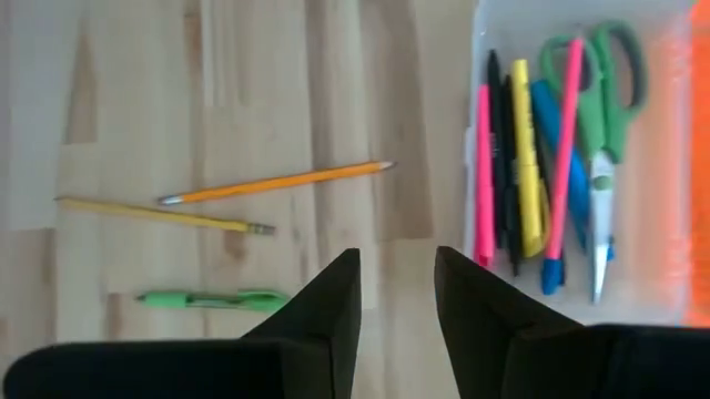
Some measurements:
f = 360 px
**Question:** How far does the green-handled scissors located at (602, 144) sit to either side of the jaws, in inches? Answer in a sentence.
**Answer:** The horizontal offset in the image from the tool tip to the green-handled scissors located at (602, 144) is 5.9 inches right.

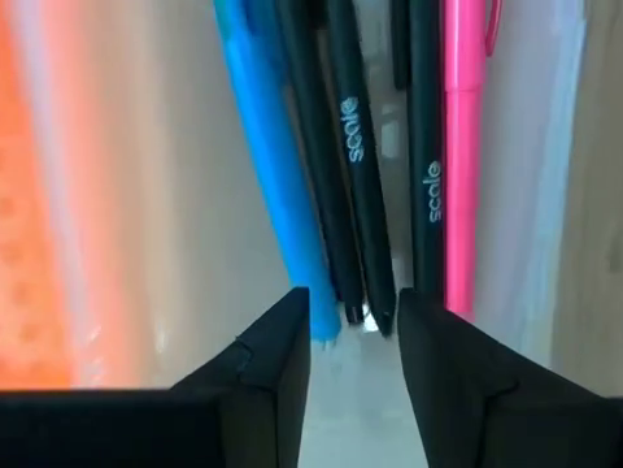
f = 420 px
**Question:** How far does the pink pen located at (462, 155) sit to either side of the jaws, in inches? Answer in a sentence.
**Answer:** The horizontal offset in the image from the tool tip to the pink pen located at (462, 155) is 1.3 inches right.

